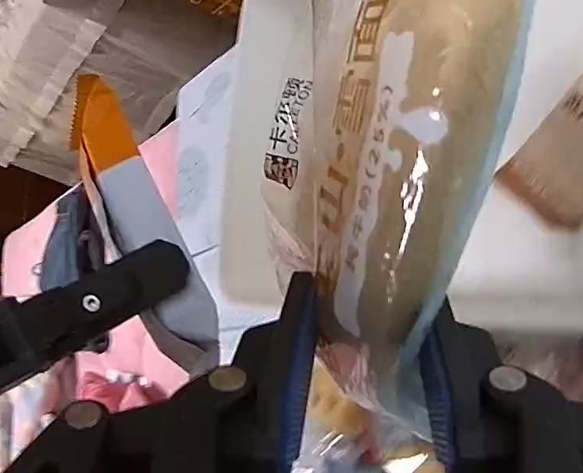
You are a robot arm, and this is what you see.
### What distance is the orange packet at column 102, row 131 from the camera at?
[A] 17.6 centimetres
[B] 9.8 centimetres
A

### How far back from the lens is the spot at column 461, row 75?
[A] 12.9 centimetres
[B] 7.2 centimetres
B

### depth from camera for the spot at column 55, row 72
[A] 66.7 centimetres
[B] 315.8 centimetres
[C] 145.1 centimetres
C

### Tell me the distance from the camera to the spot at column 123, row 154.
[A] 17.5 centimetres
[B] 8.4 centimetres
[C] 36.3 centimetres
A

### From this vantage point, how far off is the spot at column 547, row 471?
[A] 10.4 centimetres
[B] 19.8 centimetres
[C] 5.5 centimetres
C

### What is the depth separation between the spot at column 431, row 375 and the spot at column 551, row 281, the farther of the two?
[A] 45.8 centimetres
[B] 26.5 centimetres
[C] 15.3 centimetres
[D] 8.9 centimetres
C

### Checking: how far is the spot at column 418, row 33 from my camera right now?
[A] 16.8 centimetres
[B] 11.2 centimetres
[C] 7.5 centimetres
C

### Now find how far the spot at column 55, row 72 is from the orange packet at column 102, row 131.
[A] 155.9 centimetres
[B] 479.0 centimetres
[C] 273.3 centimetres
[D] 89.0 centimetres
A

